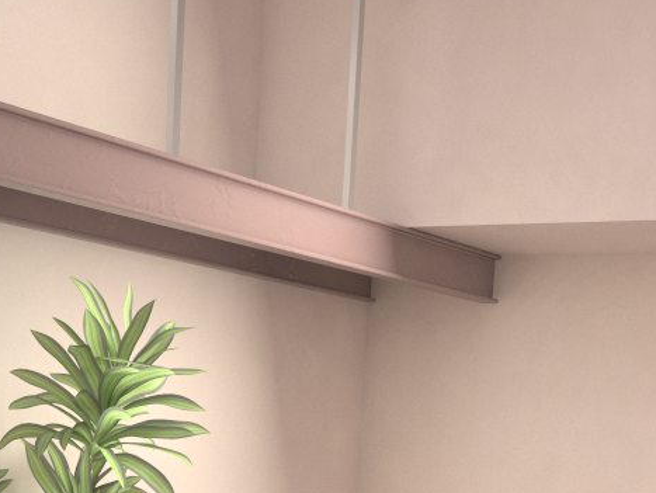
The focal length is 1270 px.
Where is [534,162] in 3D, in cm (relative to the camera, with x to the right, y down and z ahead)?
(77, -31, 495)

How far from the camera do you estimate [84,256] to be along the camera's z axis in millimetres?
5017

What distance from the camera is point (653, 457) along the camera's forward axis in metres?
5.14

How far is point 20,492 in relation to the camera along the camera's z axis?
4.71 metres

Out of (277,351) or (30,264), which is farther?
(277,351)

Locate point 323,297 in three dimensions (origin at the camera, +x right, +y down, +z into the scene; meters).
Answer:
(-0.02, 0.23, 6.01)

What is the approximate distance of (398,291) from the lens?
20.1ft

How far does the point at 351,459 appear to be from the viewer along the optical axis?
20.1 ft

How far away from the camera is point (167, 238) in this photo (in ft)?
17.4

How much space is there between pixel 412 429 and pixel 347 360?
446 mm

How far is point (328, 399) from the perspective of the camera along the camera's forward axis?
6000 mm

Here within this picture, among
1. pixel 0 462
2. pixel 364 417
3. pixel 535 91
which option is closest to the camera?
pixel 0 462

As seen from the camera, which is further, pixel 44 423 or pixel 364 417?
pixel 364 417

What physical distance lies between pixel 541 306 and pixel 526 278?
149 millimetres

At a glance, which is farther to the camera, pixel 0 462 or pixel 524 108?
pixel 524 108

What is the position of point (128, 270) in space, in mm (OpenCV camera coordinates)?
(-749, 107, 5168)

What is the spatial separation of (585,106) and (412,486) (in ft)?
6.53

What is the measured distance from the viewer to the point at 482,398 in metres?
5.74

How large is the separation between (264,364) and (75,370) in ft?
4.90

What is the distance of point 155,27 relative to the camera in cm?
548

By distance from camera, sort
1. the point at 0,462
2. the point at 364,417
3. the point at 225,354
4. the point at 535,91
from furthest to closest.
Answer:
the point at 364,417 > the point at 225,354 > the point at 535,91 > the point at 0,462

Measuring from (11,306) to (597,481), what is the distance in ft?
7.83

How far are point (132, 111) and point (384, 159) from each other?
0.97 meters
